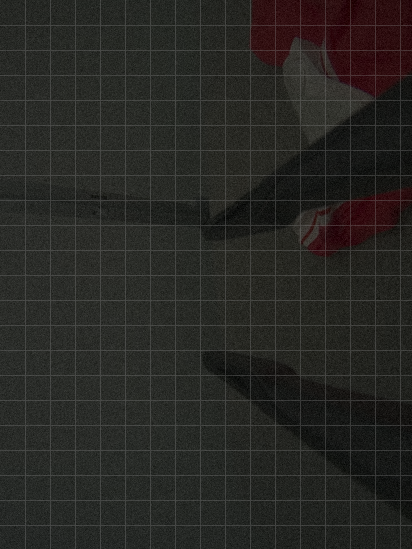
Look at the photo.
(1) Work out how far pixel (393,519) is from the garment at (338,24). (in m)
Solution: 0.346
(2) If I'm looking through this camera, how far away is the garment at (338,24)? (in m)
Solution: 0.188
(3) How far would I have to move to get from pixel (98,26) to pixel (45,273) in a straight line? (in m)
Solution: 0.628
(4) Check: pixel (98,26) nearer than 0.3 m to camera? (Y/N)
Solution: N
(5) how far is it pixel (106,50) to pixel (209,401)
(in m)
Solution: 0.906
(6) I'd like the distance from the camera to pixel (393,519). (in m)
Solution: 0.187
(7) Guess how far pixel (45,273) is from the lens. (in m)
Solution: 0.560
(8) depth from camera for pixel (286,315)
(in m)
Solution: 0.284
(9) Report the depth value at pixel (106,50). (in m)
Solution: 0.718
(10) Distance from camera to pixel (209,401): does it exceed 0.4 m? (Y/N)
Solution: Y
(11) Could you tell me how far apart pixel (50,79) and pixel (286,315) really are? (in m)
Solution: 0.735
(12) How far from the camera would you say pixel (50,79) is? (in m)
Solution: 0.643
